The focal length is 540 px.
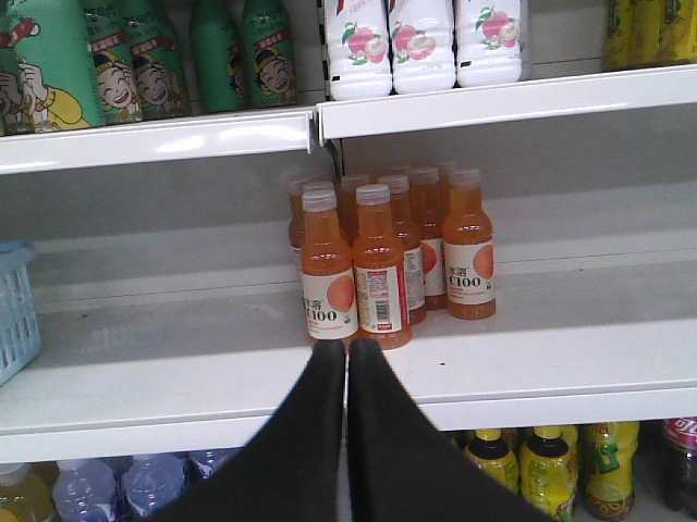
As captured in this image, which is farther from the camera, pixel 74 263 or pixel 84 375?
pixel 74 263

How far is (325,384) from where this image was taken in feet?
0.31

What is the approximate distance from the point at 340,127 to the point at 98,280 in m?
0.61

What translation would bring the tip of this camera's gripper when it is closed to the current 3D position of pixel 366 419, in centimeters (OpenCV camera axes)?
(0.3, -0.3, -3.7)

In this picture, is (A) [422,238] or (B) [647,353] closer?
(B) [647,353]

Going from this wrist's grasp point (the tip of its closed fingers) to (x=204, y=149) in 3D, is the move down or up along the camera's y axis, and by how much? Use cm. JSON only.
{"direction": "up", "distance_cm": 11.3}

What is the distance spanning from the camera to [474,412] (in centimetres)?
53.7

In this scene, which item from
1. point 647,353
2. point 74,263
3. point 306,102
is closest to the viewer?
point 647,353

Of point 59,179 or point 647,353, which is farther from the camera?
point 59,179

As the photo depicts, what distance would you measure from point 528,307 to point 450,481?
0.71 m

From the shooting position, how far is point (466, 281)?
27.37 inches

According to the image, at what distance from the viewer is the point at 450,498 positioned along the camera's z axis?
0.06m

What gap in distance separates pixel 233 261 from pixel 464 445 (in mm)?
446

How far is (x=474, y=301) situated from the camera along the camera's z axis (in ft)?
2.30

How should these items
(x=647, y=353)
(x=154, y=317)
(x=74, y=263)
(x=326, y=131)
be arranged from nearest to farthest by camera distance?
(x=326, y=131) → (x=647, y=353) → (x=154, y=317) → (x=74, y=263)

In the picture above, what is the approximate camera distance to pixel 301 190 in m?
0.72

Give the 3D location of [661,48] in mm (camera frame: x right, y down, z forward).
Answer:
(359, -224, 615)

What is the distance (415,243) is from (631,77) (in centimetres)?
31.5

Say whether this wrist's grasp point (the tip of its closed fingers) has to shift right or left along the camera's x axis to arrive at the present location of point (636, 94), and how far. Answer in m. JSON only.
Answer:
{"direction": "right", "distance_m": 0.237}

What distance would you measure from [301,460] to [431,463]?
0.68 inches

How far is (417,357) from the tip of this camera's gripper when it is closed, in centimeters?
52.4

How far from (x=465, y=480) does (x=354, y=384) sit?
3.2 cm

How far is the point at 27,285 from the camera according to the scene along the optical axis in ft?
2.31

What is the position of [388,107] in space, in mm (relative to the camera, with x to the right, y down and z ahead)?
(36, -116, 453)

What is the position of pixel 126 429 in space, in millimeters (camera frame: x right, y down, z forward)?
(-224, 189, 557)

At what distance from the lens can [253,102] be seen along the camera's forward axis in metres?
0.73

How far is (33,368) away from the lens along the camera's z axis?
70.2cm
